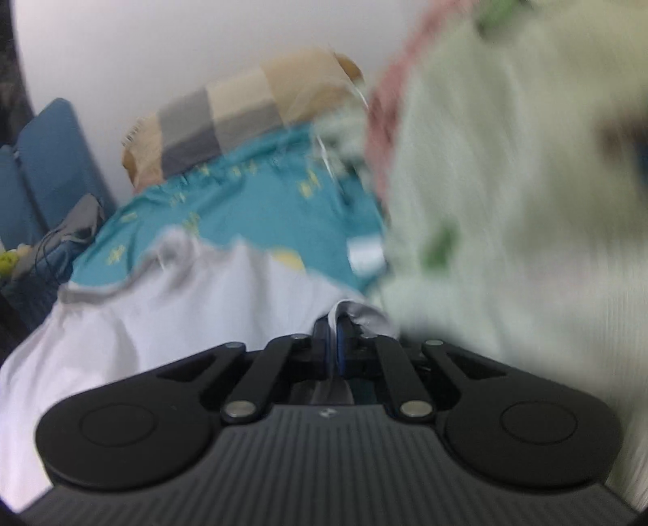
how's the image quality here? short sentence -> The image is soft, with noticeable blur on the right side.
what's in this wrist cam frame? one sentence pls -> A black gripper is in front of a pile of fabric items, including white, teal, pale green, pink and checked pieces, with blue chair-like panels off to the left.
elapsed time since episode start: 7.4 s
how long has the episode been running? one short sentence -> It has been running for 7.4 s.
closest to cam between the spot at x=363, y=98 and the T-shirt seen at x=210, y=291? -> The T-shirt seen at x=210, y=291.
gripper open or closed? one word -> Closed
